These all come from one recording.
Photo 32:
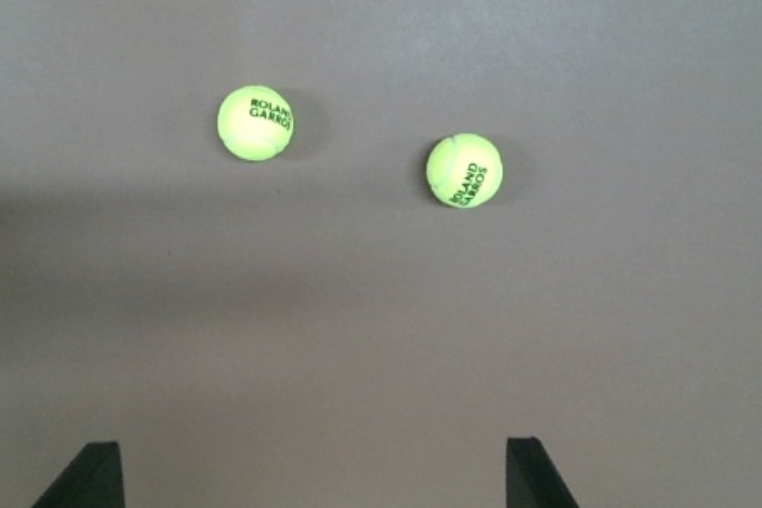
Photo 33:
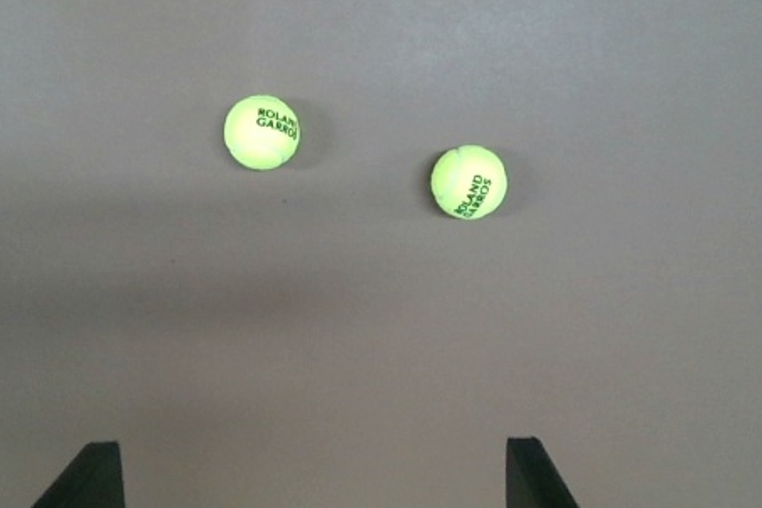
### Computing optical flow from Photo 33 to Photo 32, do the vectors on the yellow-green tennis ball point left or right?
left

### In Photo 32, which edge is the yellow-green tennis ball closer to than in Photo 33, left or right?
left

